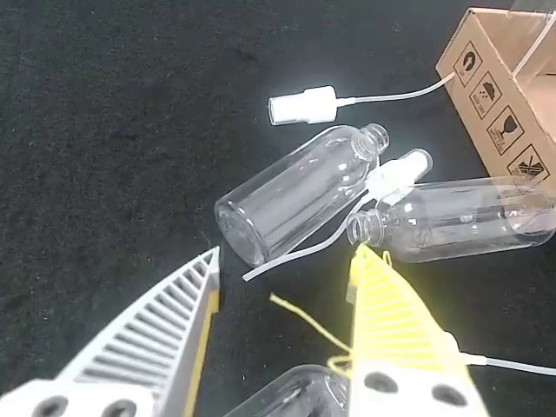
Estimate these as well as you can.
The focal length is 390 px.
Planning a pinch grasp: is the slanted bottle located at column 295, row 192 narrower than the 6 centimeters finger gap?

yes

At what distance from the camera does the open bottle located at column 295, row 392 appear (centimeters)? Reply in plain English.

Along the camera's viewing axis, the open bottle located at column 295, row 392 is 17.7 centimeters out.

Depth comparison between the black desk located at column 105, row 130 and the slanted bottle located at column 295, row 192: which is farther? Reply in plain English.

Looking at the black desk located at column 105, row 130 and the slanted bottle located at column 295, row 192, the one further back is the black desk.

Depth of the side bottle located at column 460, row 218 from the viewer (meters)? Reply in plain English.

Seen from the camera, the side bottle located at column 460, row 218 lies at a depth of 0.198 meters.

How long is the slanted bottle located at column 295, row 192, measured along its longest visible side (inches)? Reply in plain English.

Lengthwise, the slanted bottle located at column 295, row 192 comes in at around 4.4 inches.

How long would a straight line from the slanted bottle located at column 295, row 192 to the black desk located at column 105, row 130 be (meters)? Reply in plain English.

From the slanted bottle located at column 295, row 192 to the black desk located at column 105, row 130 it is 0.128 meters.

